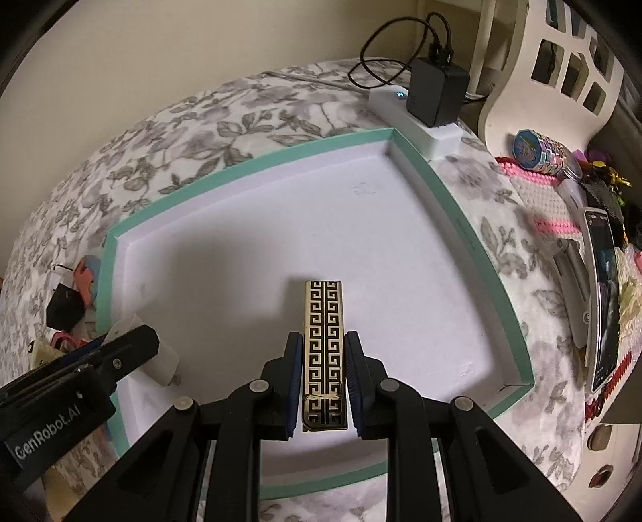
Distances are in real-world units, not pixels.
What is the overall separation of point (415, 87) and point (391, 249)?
0.517ft

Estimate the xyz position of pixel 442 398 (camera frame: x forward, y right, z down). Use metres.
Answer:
(0.127, 0.077, 0.077)

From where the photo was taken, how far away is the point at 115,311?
160 millimetres

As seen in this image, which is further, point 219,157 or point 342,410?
point 219,157

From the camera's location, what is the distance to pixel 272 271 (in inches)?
6.67

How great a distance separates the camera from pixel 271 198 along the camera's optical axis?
0.194m

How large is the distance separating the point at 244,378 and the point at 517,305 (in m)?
0.205

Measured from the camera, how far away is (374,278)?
16.2 cm

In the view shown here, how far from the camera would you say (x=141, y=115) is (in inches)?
12.42

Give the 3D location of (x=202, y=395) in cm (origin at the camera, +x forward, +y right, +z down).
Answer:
(14.0, -8.0, 8.1)

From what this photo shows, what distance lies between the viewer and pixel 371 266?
165mm

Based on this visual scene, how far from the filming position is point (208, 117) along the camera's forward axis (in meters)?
0.271

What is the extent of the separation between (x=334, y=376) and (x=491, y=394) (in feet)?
0.382

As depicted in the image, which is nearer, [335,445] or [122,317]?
[335,445]

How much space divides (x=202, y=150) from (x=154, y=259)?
14.0cm

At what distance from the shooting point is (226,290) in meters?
0.167

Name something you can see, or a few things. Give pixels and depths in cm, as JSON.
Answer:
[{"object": "slim gold-and-black key-patterned bar", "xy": [323, 341], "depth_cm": 11.4}]

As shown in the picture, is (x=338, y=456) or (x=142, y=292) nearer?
(x=338, y=456)
